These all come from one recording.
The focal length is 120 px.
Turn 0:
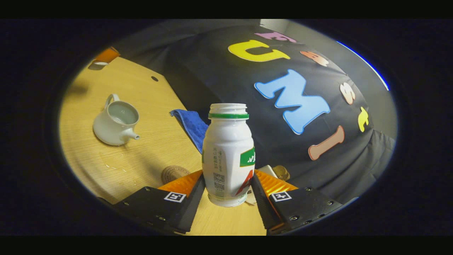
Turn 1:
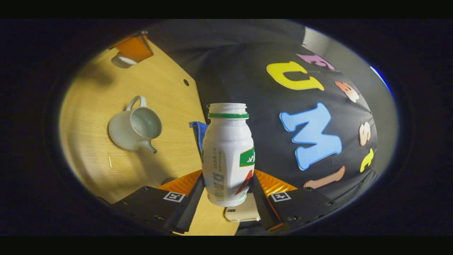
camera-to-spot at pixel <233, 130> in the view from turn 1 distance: 100 millimeters
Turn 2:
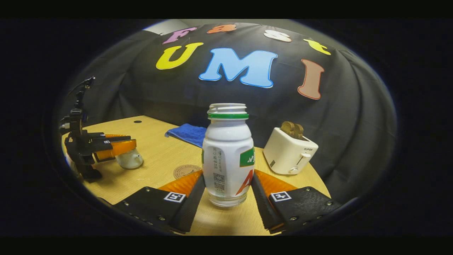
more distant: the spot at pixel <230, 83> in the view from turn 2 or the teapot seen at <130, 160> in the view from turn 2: the spot at pixel <230, 83> in the view from turn 2
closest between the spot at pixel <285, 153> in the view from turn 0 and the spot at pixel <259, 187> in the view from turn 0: the spot at pixel <259, 187> in the view from turn 0
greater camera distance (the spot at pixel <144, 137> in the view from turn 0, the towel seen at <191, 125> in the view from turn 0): the towel seen at <191, 125> in the view from turn 0
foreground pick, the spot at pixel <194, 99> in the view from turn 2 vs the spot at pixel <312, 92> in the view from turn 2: the spot at pixel <312, 92> in the view from turn 2
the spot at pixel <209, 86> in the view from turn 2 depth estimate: 509 millimeters
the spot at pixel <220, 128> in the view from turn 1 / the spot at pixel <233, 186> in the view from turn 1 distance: 68 millimeters
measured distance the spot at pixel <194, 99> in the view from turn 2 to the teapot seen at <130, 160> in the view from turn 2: 458 millimeters
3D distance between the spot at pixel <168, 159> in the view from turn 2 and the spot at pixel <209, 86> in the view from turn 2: 419 millimeters
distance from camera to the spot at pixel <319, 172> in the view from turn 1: 461 millimeters
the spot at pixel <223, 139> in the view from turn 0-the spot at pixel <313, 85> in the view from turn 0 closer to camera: the spot at pixel <223, 139> in the view from turn 0
